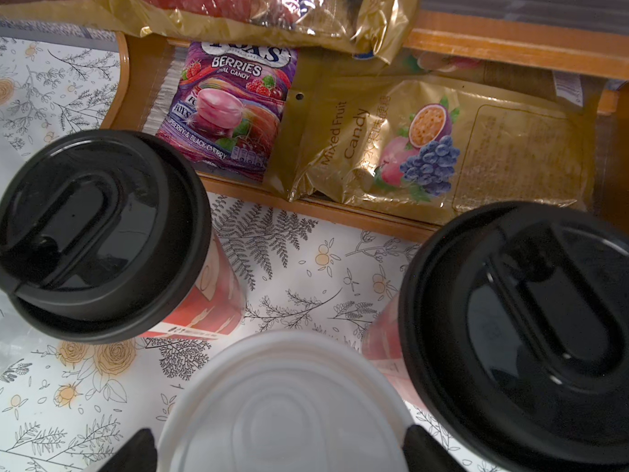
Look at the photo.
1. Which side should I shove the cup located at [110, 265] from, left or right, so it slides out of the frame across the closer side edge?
Right.
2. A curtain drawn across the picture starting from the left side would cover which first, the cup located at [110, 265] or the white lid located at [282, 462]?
The cup.
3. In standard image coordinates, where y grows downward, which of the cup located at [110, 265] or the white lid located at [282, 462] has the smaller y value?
The cup.
